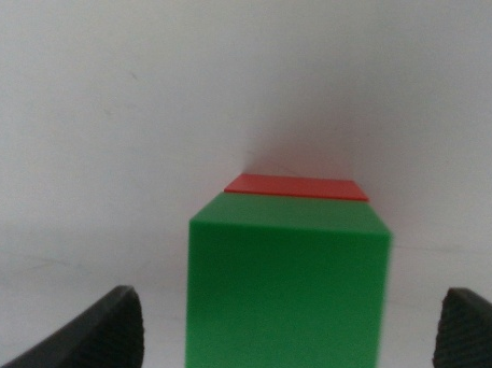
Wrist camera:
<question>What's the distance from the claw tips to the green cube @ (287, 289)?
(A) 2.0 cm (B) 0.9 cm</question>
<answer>B</answer>
